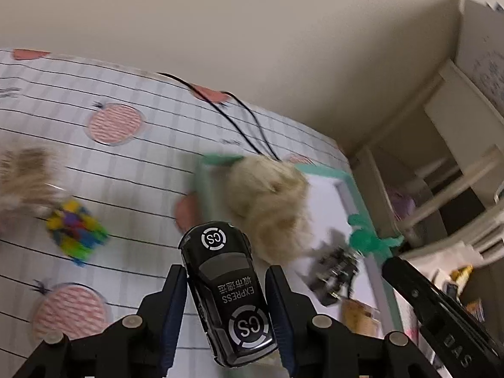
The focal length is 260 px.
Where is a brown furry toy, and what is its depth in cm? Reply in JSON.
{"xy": [15, 176], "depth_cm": 16.1}
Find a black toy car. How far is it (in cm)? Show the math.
Pixel: (231, 297)
Opposite edges: (194, 303), (260, 284)
Apparent size = sqrt((260 - 194)^2 + (303 - 284)^2) = 69 px
Physical size: about 3.0 cm
Depth = focal length * physical size / apparent size = 260 * 3.0 / 69 = 11.3 cm
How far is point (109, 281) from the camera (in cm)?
18.8
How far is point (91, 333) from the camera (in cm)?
16.2
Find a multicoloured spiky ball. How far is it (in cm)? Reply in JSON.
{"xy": [77, 230], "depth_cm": 16.3}
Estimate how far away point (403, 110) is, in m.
0.408
